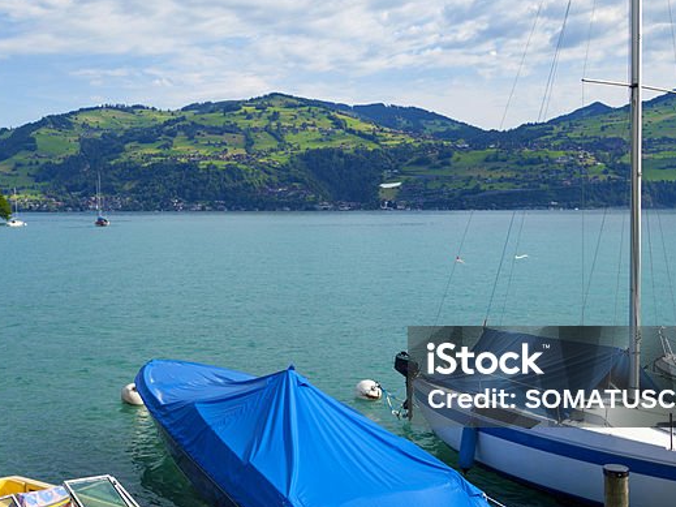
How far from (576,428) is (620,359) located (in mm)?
2504

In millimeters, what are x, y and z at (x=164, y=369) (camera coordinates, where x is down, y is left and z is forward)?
(3203, 4793, 20603)

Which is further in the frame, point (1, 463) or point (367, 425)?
point (1, 463)

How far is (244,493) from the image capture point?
1317cm

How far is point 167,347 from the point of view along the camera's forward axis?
3447 cm

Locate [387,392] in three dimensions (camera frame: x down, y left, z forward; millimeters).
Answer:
(4629, -1576, 25469)

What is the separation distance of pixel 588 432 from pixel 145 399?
1014cm

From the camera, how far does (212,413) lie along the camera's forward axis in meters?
15.6

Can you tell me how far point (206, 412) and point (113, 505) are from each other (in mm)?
3950

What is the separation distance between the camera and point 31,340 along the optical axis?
35.6 metres

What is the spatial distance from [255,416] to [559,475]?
648cm

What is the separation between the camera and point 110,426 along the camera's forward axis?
21.9 meters

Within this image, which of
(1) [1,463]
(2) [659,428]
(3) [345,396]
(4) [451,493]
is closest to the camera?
(4) [451,493]

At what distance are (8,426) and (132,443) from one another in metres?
4.26

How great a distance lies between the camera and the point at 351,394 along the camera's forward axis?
2656cm

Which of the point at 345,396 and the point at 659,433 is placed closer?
the point at 659,433

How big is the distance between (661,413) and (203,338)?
24.8m

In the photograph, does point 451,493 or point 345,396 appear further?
point 345,396

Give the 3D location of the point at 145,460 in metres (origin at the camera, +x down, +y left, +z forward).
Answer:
(5.24, 4.89, 18.93)

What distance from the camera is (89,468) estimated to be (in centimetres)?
1833

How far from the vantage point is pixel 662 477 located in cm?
1458

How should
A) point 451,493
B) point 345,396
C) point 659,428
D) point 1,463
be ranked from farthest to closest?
point 345,396 > point 1,463 > point 659,428 > point 451,493

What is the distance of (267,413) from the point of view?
563 inches
